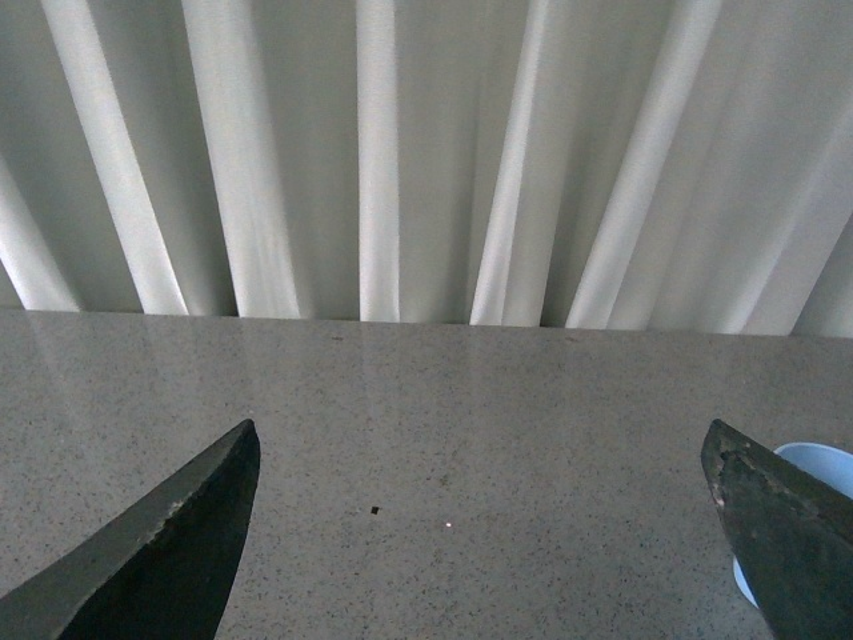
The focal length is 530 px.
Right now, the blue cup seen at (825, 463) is 349mm from the gripper tips.
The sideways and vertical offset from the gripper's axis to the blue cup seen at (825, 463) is 248mm to the right and 175mm down.
